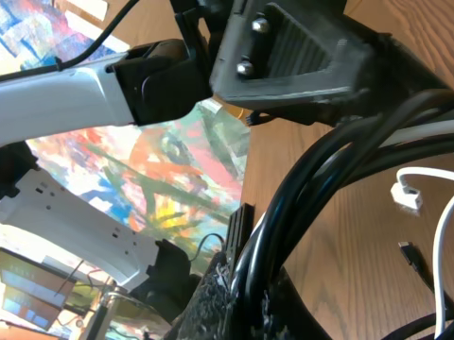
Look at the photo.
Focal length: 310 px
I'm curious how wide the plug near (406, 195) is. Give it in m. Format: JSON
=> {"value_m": 0.024}
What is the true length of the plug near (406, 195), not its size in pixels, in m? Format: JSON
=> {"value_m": 0.036}
